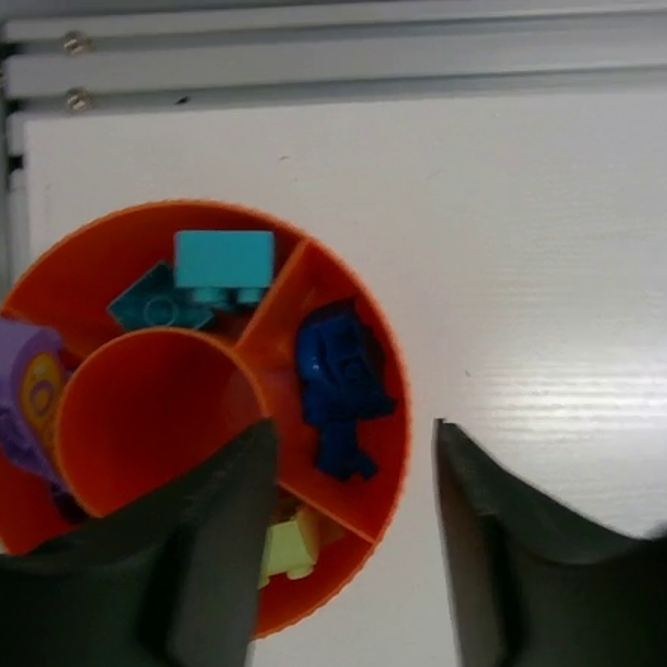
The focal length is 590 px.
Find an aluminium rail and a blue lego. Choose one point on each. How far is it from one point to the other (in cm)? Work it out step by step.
Aluminium rail: pixel (345, 60), depth ≈ 29.7 cm
Blue lego: pixel (339, 384), depth ≈ 24.0 cm
Difference in the image plane ≈ 16.2 cm
Depth difference = 29.7 − 24.0 = 5.7 cm
Straight-line distance = √(difference in the image plane² + depth difference²) = √(16.2² + 5.7²) = 17.2 cm
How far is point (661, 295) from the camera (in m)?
0.290
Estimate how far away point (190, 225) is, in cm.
20.3
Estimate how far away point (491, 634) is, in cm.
7.4
